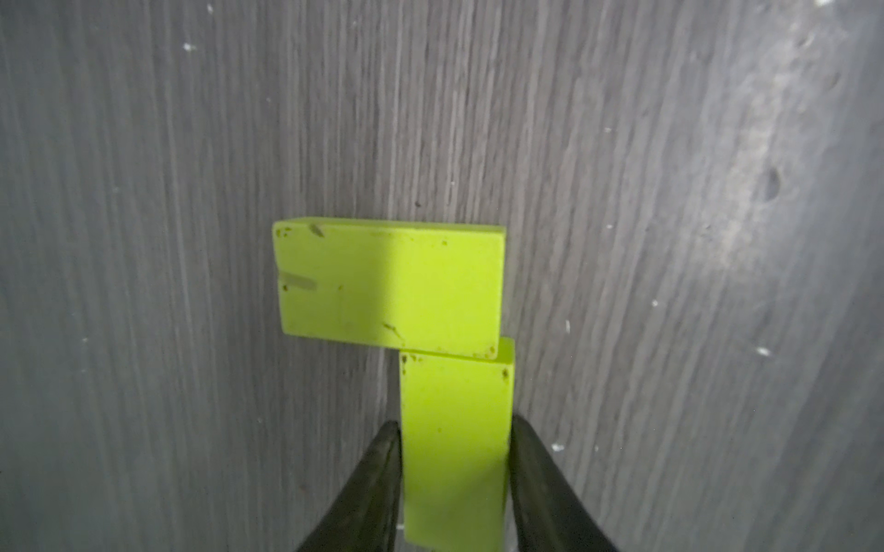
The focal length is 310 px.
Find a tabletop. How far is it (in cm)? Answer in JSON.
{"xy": [191, 238], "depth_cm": 10.4}
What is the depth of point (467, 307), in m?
0.073
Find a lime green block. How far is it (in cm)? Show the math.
Pixel: (454, 392)
Edges: (402, 444), (508, 444)
Size in pixels = 508 - 402 = 106 px
Real size ≈ 2.9 cm
Distance = focal length * real size / size in pixels = 310 * 2.9 / 106 = 8.5 cm
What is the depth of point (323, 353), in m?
0.103
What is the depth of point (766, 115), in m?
0.066
